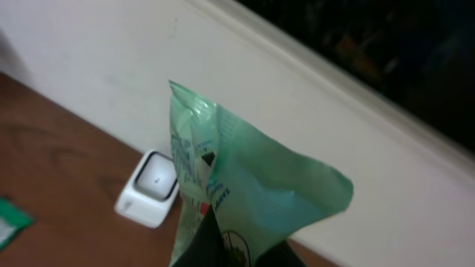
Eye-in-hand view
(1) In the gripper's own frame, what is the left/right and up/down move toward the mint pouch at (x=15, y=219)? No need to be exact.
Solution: 342 millimetres to the left, 206 millimetres down.
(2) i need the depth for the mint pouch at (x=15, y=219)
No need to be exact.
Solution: 371 millimetres.
